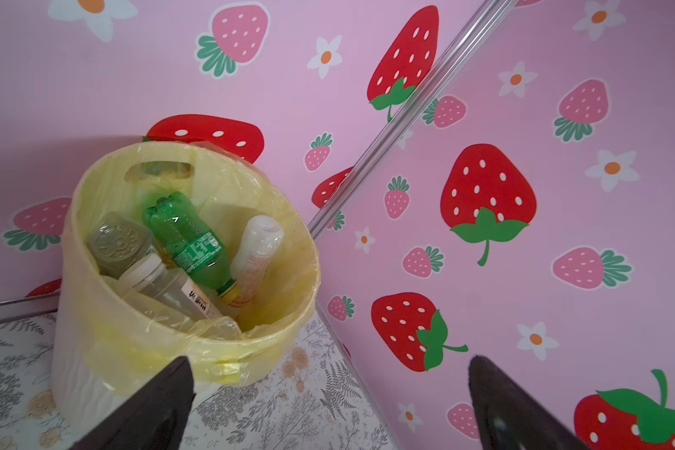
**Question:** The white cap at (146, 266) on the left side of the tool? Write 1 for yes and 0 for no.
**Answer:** 1

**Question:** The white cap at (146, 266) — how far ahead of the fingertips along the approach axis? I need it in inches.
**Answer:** roughly 7.0 inches

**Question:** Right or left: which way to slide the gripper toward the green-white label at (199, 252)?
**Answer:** left

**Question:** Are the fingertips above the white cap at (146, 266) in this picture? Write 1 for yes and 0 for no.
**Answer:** 0

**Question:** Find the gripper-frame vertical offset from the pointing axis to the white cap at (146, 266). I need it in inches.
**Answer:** down: 3.6 inches

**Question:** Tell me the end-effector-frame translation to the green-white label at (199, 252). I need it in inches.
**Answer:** left: 6.8 inches, down: 5.1 inches, forward: 10.0 inches

